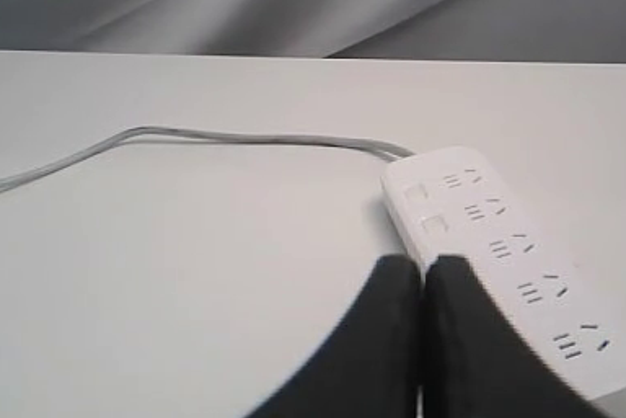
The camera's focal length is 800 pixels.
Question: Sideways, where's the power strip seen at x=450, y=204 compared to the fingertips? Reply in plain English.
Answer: The left/right displacement of the power strip seen at x=450, y=204 relative to the tool tip is 1.0 inches to the right.

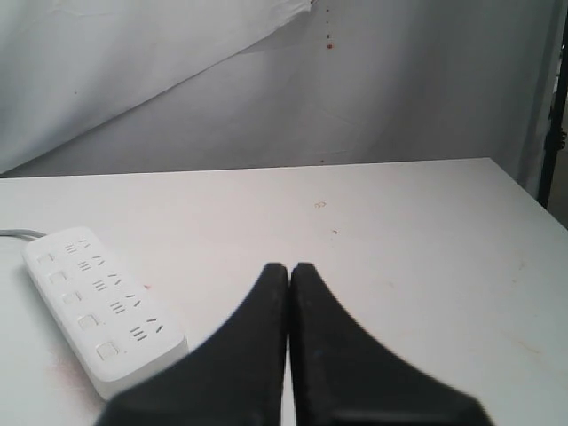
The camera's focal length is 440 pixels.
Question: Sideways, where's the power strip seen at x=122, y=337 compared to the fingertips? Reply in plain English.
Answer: The left/right displacement of the power strip seen at x=122, y=337 relative to the tool tip is 4.9 inches to the left.

